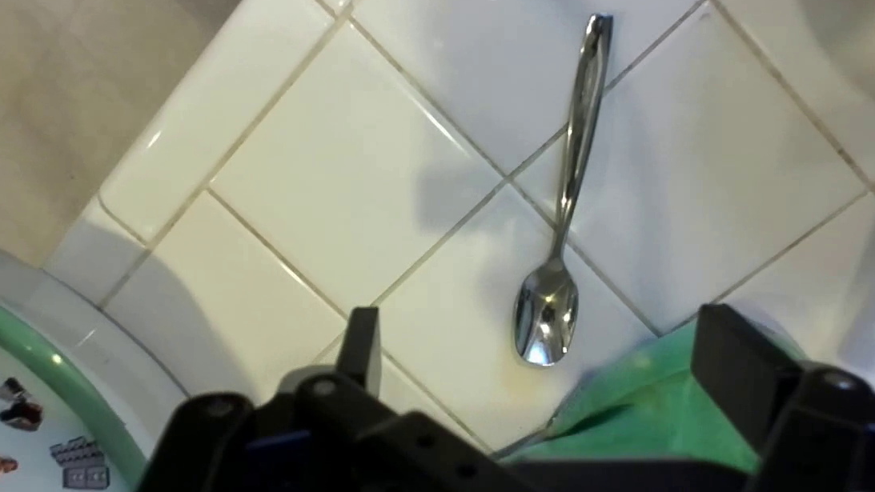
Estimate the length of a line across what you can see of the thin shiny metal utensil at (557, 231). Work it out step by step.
Actual size ≈ 16.3 cm
Endpoints: (538, 365), (587, 25)
Size in the image = sqrt((587 - 538)^2 + (365 - 25)^2) = 344 px
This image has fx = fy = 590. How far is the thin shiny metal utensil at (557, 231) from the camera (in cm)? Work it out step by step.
Depth = focal length * actual size / size in the image = 590 * 16.3 / 344 = 28.0 cm
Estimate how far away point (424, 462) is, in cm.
8.7
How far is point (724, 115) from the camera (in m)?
0.255
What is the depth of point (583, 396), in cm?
29.4
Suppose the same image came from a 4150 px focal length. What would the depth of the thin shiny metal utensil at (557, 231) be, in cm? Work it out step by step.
Depth = focal length * actual size / size in the image = 4150 * 16.3 / 344 = 196.6 cm
